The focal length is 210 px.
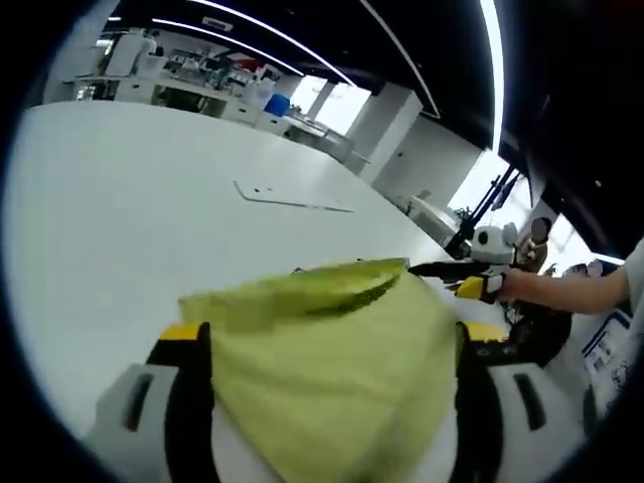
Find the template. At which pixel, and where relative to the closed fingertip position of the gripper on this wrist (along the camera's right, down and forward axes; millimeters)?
(292,197), offset (-70, -122, 262)

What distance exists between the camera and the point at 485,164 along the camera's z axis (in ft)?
12.313

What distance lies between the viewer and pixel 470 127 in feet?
11.723

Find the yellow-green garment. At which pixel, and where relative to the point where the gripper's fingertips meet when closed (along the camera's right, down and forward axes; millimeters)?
[322,352], offset (-5, 45, 30)

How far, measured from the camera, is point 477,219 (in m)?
0.860

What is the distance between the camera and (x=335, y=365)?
14.9cm

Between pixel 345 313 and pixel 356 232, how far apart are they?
0.231 meters

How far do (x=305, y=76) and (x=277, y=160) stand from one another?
7.482m

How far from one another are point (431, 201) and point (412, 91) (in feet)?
8.575

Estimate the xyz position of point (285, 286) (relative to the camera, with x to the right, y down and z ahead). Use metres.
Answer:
(-0.042, 0.046, 0.186)

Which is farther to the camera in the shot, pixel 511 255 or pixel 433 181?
pixel 433 181

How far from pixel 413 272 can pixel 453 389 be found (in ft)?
0.768

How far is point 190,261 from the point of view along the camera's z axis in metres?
0.159

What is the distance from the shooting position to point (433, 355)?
0.213m

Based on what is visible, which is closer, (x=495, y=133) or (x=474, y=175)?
(x=495, y=133)

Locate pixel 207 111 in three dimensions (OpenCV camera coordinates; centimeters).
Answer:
(-151.1, -152.9, 193.2)

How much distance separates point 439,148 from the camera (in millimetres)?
4410

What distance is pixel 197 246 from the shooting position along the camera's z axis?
0.178m

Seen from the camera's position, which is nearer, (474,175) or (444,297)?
(444,297)
